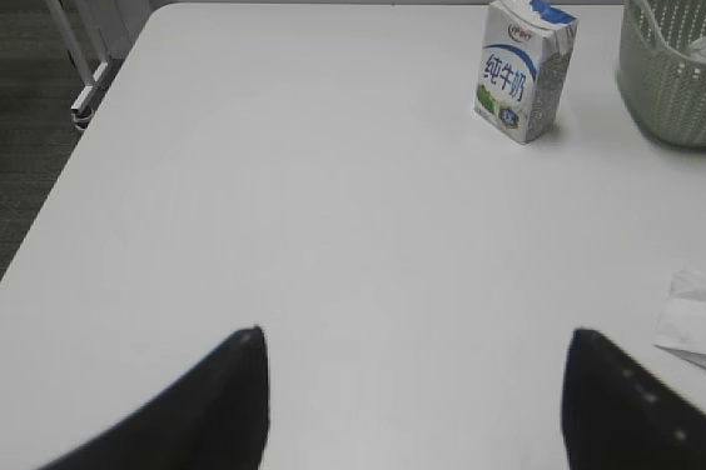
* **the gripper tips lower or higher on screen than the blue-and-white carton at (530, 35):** lower
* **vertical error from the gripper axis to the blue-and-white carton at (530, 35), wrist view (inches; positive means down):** -1.4
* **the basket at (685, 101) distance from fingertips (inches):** 16.9
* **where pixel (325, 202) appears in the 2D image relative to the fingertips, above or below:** above
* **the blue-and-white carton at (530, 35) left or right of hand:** right
